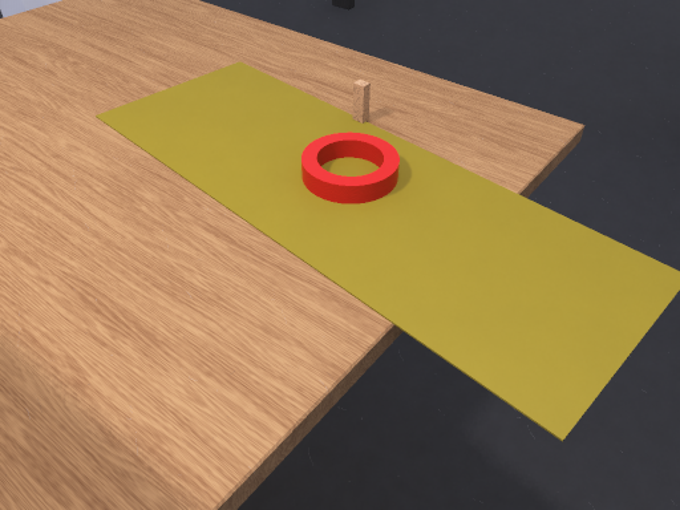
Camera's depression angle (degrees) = 42
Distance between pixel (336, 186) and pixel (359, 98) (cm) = 17.9
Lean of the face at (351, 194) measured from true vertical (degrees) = 0
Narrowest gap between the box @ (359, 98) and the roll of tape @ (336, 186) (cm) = 6.5
